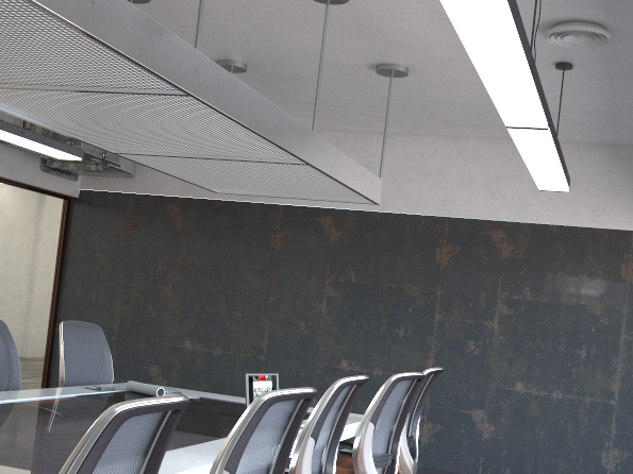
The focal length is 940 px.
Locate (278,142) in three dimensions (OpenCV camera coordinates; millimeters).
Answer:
(-205, -503, 5100)

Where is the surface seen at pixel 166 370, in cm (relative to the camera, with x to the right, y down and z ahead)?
(-165, 147, 1034)

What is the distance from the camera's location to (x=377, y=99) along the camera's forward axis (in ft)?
27.5

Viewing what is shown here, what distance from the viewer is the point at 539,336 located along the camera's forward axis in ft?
30.0

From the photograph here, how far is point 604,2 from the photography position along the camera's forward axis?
542cm

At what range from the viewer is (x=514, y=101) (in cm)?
422

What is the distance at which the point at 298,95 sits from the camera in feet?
28.1

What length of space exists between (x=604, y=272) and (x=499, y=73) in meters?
5.70

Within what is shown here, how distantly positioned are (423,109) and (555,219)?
5.92 ft

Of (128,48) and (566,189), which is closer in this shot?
(128,48)

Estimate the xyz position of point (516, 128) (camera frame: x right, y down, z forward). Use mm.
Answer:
(1001, -544, 4752)

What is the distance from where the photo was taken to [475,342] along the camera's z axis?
9.34 m

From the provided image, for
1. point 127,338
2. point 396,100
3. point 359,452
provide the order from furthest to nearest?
point 127,338 > point 396,100 > point 359,452

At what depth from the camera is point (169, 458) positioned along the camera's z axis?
12.7 ft

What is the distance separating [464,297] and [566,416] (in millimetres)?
1519

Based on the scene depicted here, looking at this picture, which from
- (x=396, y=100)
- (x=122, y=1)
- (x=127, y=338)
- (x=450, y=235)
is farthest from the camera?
(x=127, y=338)

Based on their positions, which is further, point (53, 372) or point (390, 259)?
point (53, 372)

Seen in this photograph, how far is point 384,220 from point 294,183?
126 inches

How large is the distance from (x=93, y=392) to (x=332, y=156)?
216 cm

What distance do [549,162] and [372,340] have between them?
4.45m

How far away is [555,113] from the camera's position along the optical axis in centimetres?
813

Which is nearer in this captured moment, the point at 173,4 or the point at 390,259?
the point at 173,4

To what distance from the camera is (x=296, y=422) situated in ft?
10.9
